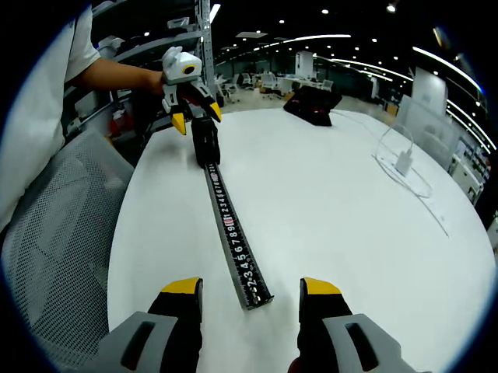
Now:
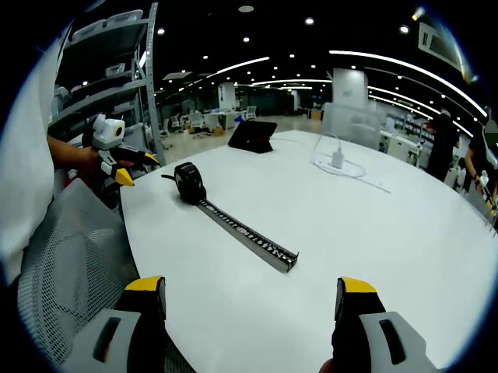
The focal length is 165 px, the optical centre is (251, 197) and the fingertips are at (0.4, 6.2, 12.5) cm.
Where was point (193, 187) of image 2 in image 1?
[206, 146]
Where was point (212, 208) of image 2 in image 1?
[216, 178]
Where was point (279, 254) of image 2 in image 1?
[251, 281]
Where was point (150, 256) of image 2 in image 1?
[132, 218]
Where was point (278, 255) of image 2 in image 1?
[250, 281]
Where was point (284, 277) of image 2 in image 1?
[241, 313]
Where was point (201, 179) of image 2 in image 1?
[216, 137]
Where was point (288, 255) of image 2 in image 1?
[262, 288]
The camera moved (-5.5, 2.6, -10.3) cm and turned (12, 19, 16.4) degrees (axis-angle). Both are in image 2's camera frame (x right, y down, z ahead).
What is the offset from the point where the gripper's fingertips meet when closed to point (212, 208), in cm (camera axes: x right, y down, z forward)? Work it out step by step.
Match in image 1: (216, 178)
Lens distortion: small
With the camera's turn undone = (216, 178) rotated by (-12, -19, -16.4) degrees = (153, 233)
Shift in x = 153 - 212 = -59 px
Pixels from centre = 153 - 251 = -98 px
Depth = (focal length * move right - pixels from centre * move ahead) / shift = (165 * (-5.5) - (-98) * (-10.3)) / (-59) = (-907.5 - 1009.4) / (-59) = -1916.9 / (-59) = 32.5 cm
Right of the camera = (x - centre x) * depth / focal length = (212 - 251) * 32.5 / 165 = -7.7 cm
Down from the camera = (y - centre y) * depth / focal length = (208 - 197) * 32.5 / 165 = 2.2 cm
Offset = (right, down, depth) - fingertips = (-7.7, 2.2, 32.5) - (0.4, 6.2, 12.5) = (-8.1, -4.0, 20.0) cm
Between the fingers? no
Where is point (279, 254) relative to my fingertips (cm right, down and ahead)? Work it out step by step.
Match in image 1: (251, 281)
Lens distortion: small
With the camera's turn undone = (251, 281) rotated by (-12, -19, -16.4) degrees = (225, 339)
Shift in y = 339 - 254 = 85 px
Pixels from centre = 339 - 197 = 142 px
Depth = (focal length * move down - pixels from centre * move ahead) / shift = (165 * 2.6 - 142 * (-10.3)) / 85 = (429 - (-1462.6)) / 85 = 1891.6 / 85 = 22.3 cm
Right of the camera ≈ 4.0 cm
Down from the camera ≈ 8.0 cm
Offset = (right, down, depth) - fingertips = (4.0, 8.0, 22.3) - (0.4, 6.2, 12.5) = (3.6, 1.8, 9.8) cm
Between the fingers? no
